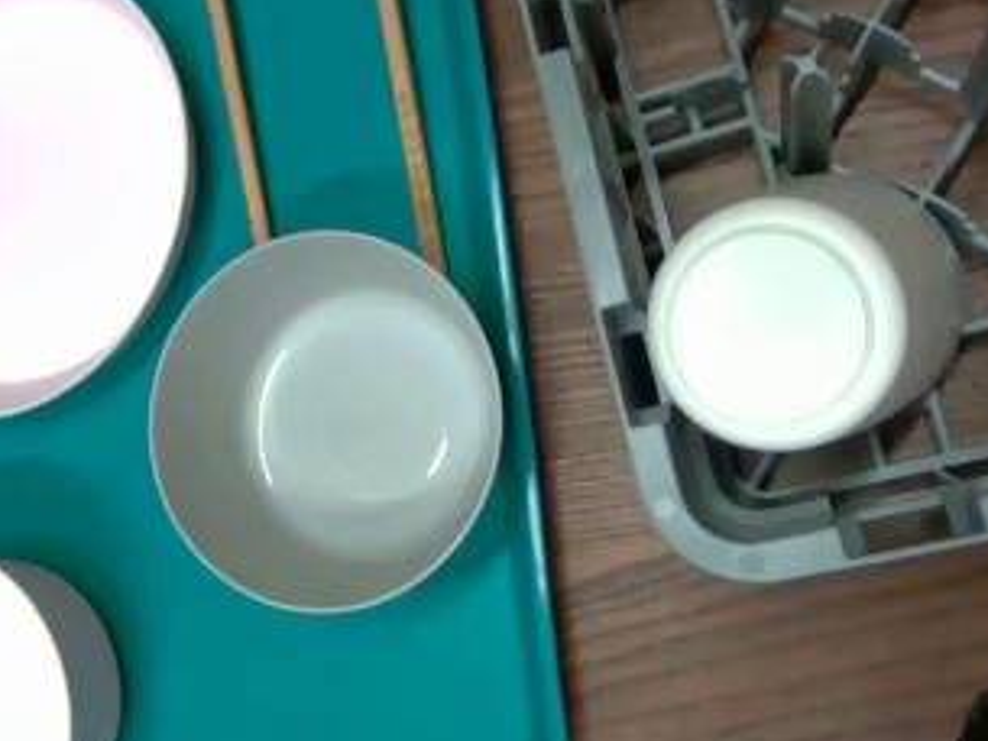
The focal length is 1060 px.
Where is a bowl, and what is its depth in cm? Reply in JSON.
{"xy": [328, 399], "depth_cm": 37.5}
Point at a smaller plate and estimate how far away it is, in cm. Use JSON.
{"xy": [4, 182], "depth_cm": 43.1}
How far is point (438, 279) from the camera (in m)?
0.33
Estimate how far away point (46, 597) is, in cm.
37.8
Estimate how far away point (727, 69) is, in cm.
32.5
